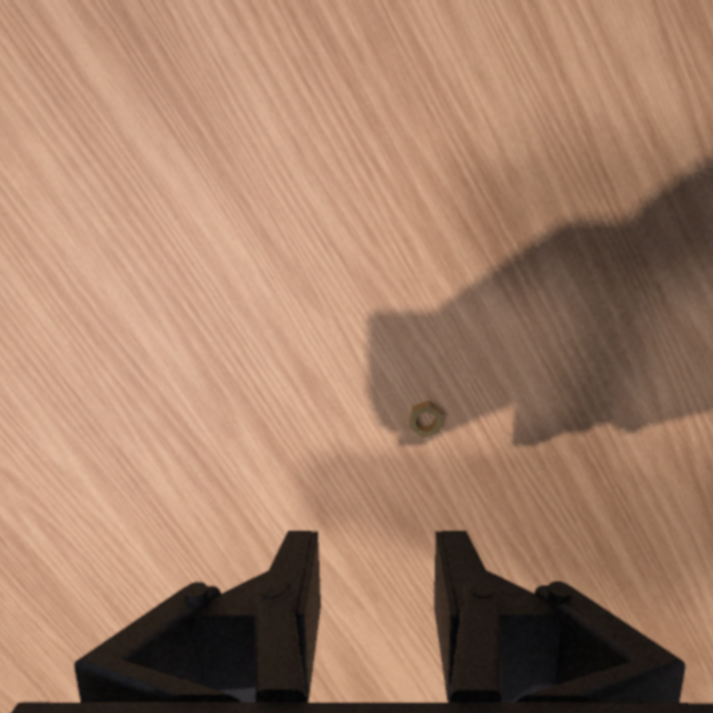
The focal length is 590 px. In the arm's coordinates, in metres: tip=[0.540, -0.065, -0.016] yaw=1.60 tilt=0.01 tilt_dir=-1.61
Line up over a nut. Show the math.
Nut: at (429, 428)
Where the gripper would land: (378, 466)
Offset right in the picture ≈ 0.016 m
Offset up in the picture ≈ 0.016 m
Picture right, in the arm's axes = (cos(yaw), sin(yaw)) = (cos(1.60), sin(1.60)) = (-0.029, 1.000)
Picture up, in the arm's axes = (-sin(yaw), cos(yaw)) = (-1.000, -0.029)
Move = offset right · picture right + offset up · picture up = 0.016 · (-0.029, 1.000) + 0.016 · (-1.000, -0.029) = (-0.016, 0.016) m
Goal = tip + move = (0.540, -0.065) + (-0.016, 0.016) = (0.524, -0.049) m
Distance to move = √((-0.016)² + 0.016²) = 0.023 m
Lined up before the move (within 0.02 m)? 0.023 ≥ 0.02, so no
